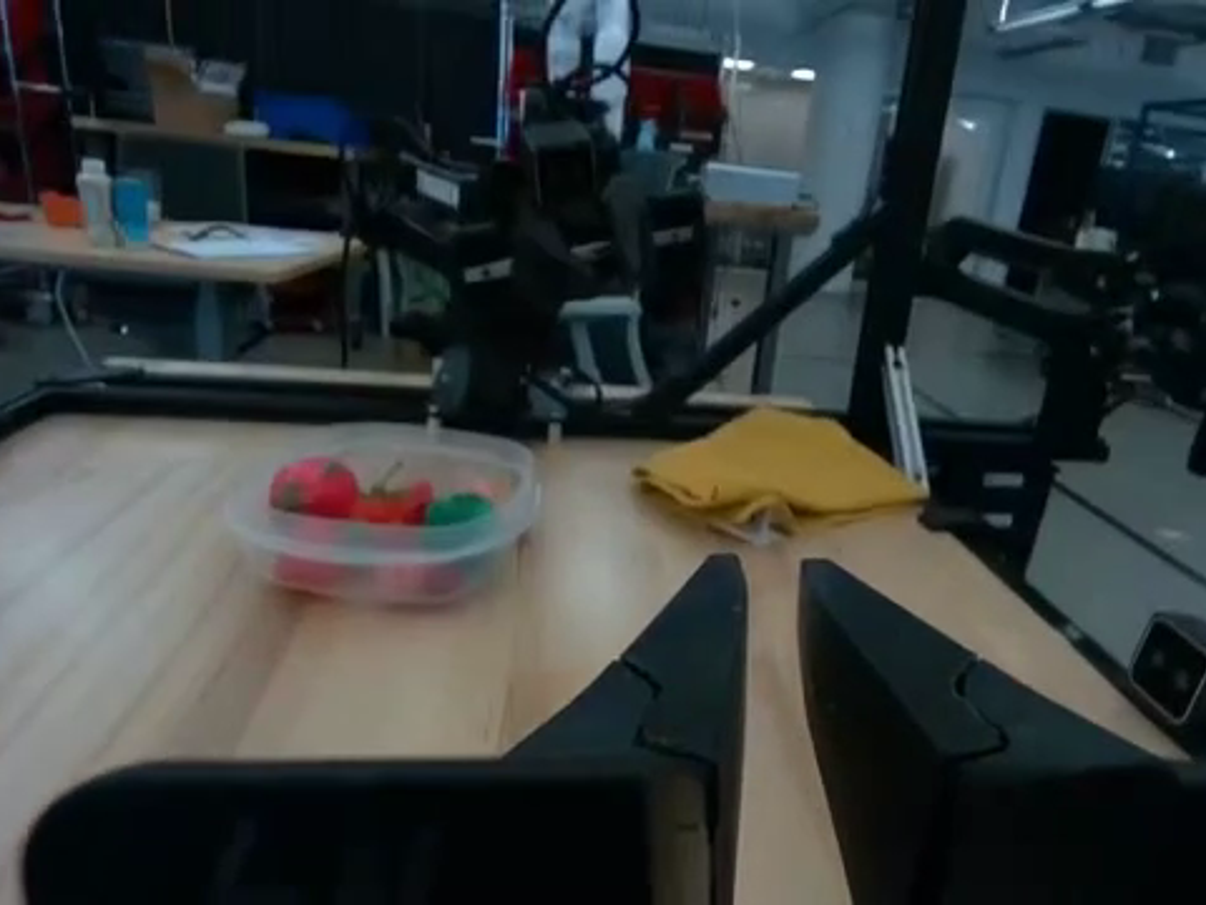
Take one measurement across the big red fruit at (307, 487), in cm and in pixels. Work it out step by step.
True span ≈ 5.1 cm
Edges: (272, 487), (360, 487)
Span in the image = 360 − 272 = 88 px
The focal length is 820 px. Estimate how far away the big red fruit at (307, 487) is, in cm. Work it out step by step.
Distance = focal length × true span ÷ span in the image = 820 × 5.1 ÷ 88 = 47.5 cm
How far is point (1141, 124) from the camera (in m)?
4.57
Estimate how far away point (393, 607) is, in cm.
45.1
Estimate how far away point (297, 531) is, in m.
0.43
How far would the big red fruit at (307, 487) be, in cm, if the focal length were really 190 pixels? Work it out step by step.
Distance = focal length × true span ÷ span in the image = 190 × 5.1 ÷ 88 = 11.0 cm
